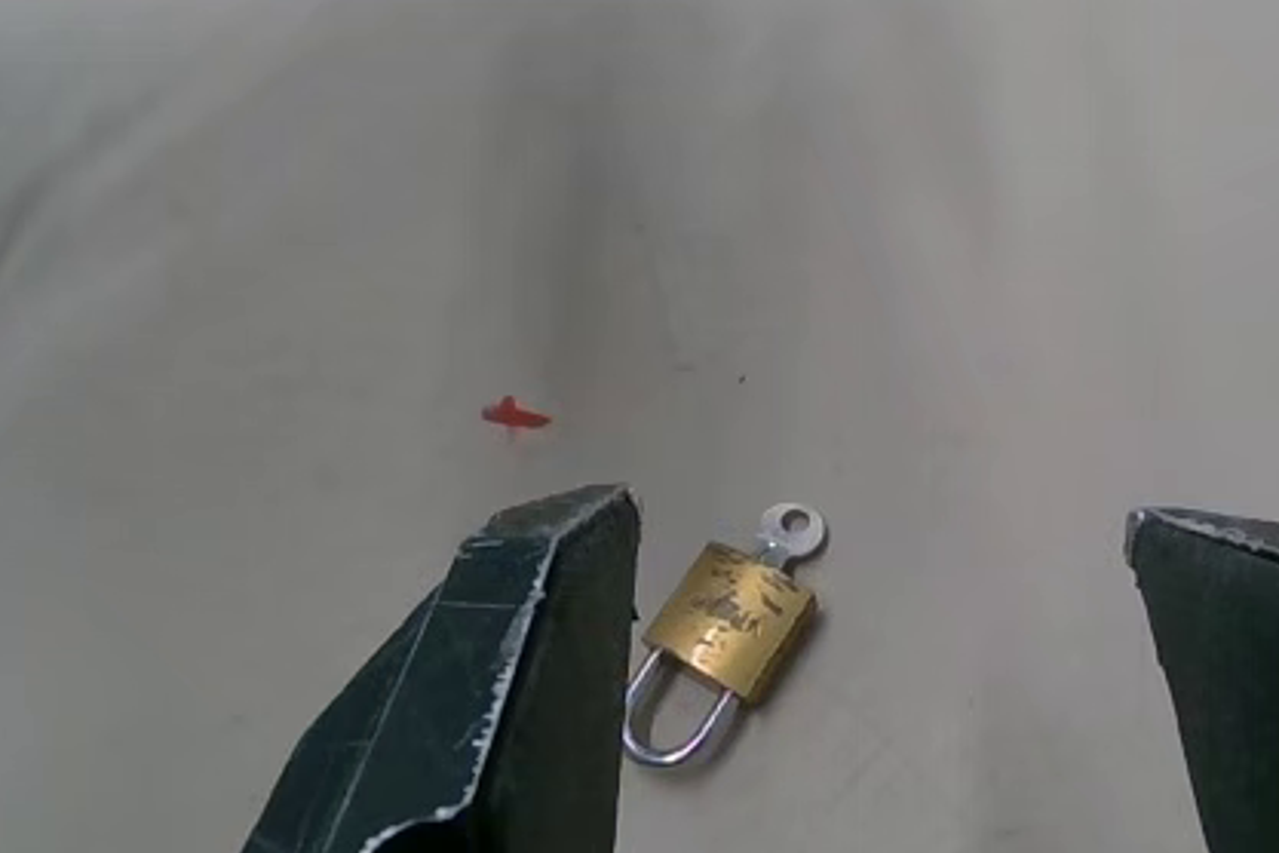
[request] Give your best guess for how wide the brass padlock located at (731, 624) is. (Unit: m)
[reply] 0.023 m
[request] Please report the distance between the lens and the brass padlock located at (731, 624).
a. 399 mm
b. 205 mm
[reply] b.
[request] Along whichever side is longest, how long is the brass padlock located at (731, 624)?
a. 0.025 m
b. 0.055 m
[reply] b.
